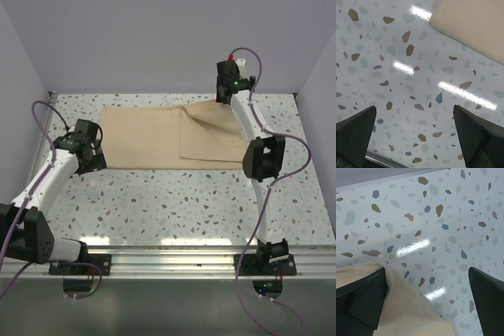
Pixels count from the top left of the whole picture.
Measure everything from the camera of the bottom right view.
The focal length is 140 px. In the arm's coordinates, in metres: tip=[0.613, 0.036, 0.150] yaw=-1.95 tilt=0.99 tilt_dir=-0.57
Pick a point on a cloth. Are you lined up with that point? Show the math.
Cloth: pixel (402, 315)
Going straight down, the gripper lands at: (411, 268)
Gap right in the picture: about -0.017 m
Gap up in the picture: about -0.085 m
Picture right, in the arm's axes = (cos(yaw), sin(yaw)) = (cos(-1.95), sin(-1.95)) = (-0.370, -0.929)
Picture up, in the arm's axes = (-sin(yaw), cos(yaw)) = (0.929, -0.370)
Move = gap right * picture right + gap up * picture up = -0.017 * (-0.370, -0.929) + (-0.085) * (0.929, -0.370) = (-0.073, 0.047) m
Target = tip + move = (0.613, 0.036) + (-0.073, 0.047) = (0.540, 0.083) m
Distance to move = sqrt((-0.073)^2 + 0.047^2) = 0.087 m
Lined up (within 0.02 m)? 0.087 >= 0.02, so no
